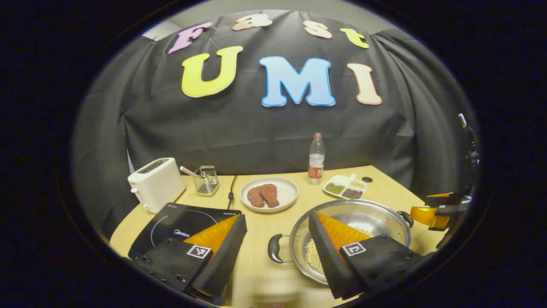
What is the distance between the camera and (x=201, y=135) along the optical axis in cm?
60.8

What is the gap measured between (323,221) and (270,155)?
552 millimetres

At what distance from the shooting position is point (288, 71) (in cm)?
53.1

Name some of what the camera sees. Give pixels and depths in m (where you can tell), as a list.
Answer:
- pale wooden table (260, 231): 0.336 m
- flat black induction cooktop (179, 222): 0.273 m
- black cable (231, 193)

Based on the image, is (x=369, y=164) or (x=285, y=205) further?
(x=369, y=164)

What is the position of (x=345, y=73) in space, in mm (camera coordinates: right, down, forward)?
(388, -503, 527)

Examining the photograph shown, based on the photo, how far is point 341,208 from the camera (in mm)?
312

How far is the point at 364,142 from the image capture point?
624 mm

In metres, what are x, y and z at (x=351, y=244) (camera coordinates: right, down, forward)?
(0.059, 0.075, 0.069)

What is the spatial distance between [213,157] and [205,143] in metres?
0.096

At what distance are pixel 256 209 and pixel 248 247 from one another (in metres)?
0.148

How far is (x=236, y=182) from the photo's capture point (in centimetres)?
62.3

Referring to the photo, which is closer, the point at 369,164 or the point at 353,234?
the point at 353,234

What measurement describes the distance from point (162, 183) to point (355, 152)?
0.921 metres

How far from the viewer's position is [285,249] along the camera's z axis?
268mm

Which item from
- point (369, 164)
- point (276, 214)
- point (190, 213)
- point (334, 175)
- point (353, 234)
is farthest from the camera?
point (369, 164)

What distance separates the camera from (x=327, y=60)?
0.507 meters

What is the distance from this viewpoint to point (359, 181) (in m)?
0.497
